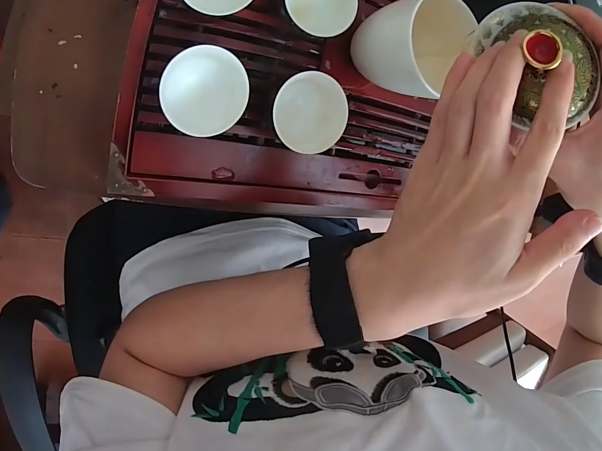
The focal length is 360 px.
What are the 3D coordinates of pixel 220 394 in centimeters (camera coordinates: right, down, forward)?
(-5.7, 11.9, 22.8)

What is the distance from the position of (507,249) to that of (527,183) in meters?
0.034

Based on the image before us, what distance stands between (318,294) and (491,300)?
0.309ft

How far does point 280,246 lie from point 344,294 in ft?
0.683

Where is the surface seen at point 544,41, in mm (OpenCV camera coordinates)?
(130, -97, 141)

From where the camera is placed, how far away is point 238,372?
0.257m

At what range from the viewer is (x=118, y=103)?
206mm

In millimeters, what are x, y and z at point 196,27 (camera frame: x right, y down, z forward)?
(-74, -134, 214)

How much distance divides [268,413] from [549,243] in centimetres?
18.9

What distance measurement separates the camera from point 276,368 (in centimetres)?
25.8

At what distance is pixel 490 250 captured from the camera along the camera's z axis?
15.9 centimetres

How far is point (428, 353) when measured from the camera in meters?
0.319

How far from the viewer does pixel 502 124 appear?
15.0cm

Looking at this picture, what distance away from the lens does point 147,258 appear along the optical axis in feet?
1.204

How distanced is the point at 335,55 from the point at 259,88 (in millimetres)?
66

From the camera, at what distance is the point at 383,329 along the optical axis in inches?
7.44

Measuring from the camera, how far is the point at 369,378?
236 mm
